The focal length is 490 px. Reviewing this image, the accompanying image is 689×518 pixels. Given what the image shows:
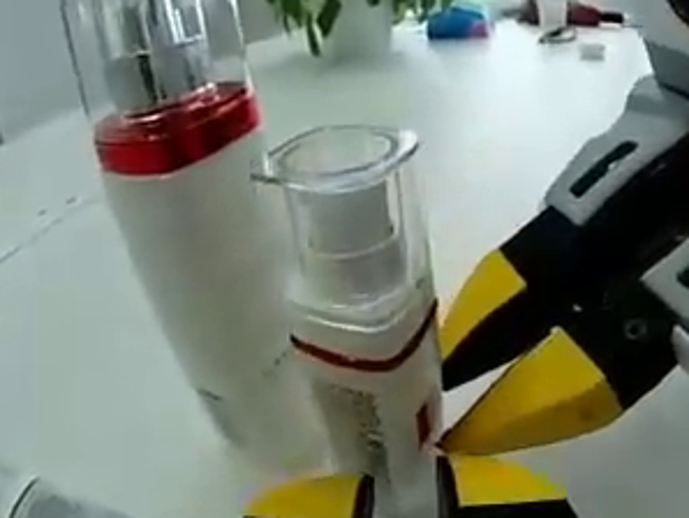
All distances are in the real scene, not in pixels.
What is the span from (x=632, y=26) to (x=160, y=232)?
136.5cm

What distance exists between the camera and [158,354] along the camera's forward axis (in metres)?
0.235

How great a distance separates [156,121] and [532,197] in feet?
0.896

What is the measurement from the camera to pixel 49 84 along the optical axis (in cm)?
235.8

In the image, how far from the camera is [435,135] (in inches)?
17.34

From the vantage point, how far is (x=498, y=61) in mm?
710

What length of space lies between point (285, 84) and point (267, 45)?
0.603 m

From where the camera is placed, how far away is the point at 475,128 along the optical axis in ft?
1.465

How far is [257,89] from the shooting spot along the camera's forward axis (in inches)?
29.01

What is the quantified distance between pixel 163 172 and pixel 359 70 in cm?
70.8

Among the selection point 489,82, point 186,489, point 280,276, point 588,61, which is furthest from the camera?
point 588,61

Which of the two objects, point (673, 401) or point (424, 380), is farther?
point (673, 401)

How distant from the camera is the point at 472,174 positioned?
0.359 metres

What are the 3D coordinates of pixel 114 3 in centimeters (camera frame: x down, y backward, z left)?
(-5.6, -9.0, 5.3)

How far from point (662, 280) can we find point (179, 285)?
125mm

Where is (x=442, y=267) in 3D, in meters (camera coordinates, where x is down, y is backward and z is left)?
(0.005, -0.265, -0.054)

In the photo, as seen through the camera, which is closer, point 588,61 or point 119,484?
point 119,484

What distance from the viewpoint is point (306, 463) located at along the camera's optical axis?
0.560 ft

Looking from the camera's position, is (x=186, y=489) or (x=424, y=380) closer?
(x=424, y=380)

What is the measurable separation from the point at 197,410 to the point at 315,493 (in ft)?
0.407

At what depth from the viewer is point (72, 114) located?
88.7 centimetres

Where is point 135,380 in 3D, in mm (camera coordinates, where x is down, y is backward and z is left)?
(60, -221, 104)

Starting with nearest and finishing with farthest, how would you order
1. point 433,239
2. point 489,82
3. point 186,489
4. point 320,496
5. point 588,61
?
point 320,496
point 186,489
point 433,239
point 489,82
point 588,61
